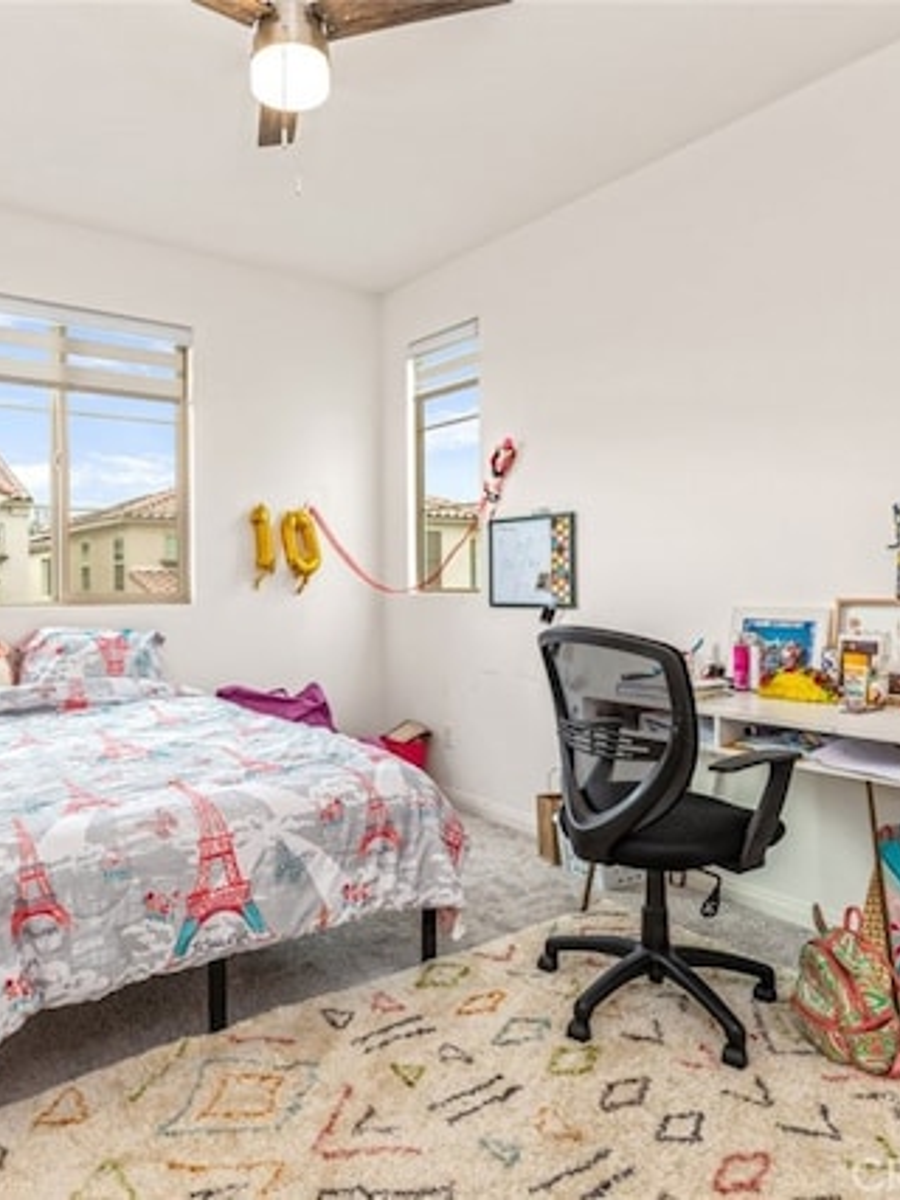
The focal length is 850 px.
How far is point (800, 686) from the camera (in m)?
2.66
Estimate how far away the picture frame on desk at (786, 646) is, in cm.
284.6
